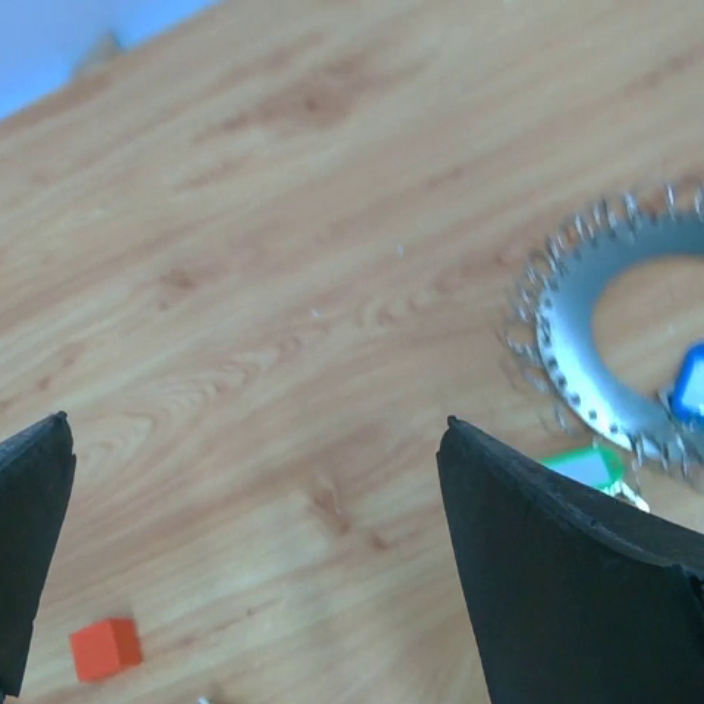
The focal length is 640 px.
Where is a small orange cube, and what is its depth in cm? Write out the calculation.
Pixel: (106, 649)
Edge pixels: (74, 657), (138, 641)
Size in pixels = sqrt((138 - 74)^2 + (657 - 641)^2) = 66 px
True size ≈ 3.3 cm
Depth = focal length * true size / size in pixels = 640 * 3.3 / 66 = 32.0 cm
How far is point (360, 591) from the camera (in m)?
0.320
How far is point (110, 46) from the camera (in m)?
0.542
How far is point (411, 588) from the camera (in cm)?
31.4
